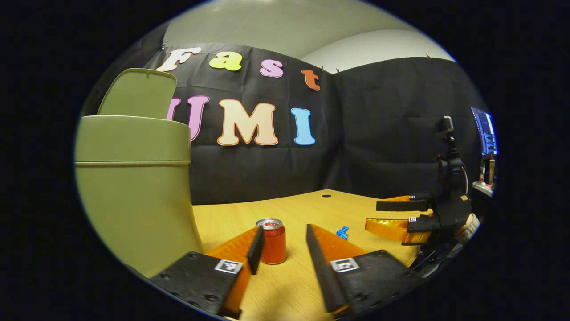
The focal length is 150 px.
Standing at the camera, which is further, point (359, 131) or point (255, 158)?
point (359, 131)

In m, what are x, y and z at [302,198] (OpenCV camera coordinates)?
(0.103, 0.222, 0.791)

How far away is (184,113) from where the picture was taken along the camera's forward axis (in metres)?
0.54

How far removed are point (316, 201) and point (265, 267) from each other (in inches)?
20.78

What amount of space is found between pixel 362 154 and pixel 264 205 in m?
0.74

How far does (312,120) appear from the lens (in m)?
0.94

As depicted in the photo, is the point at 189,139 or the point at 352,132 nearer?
the point at 189,139

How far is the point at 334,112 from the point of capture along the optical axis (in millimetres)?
1026

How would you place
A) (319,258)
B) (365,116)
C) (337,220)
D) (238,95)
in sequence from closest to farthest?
(319,258) → (337,220) → (238,95) → (365,116)

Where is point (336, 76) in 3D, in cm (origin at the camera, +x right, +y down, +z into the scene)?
(48.2, -90.3, 101.4)

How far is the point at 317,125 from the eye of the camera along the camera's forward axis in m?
0.95

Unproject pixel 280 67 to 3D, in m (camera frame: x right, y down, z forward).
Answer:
(-0.029, -0.825, 0.842)

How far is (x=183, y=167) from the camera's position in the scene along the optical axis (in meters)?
0.12

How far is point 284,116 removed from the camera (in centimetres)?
83.0

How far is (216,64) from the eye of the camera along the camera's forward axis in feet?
2.02

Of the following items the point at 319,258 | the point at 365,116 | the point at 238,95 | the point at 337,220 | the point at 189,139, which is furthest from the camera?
the point at 365,116

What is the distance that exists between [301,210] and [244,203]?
28.9 centimetres

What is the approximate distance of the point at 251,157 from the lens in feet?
2.38

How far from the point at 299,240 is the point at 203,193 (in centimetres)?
51.8

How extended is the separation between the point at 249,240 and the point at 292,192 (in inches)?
29.52

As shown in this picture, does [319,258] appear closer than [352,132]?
Yes

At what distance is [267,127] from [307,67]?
0.82 m

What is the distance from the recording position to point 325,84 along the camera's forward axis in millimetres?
1038
